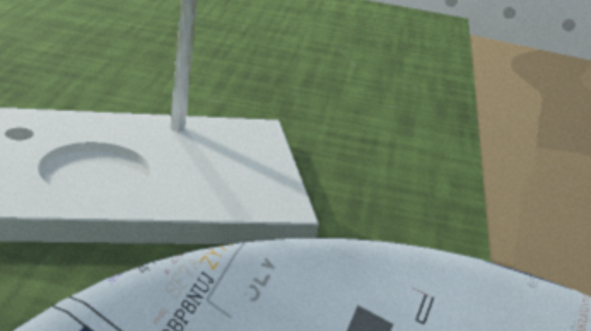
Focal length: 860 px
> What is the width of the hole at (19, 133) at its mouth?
1 cm
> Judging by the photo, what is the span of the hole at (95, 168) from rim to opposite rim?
4 cm
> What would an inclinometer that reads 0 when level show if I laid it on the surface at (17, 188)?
0 deg
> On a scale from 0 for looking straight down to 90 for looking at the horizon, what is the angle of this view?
62 deg
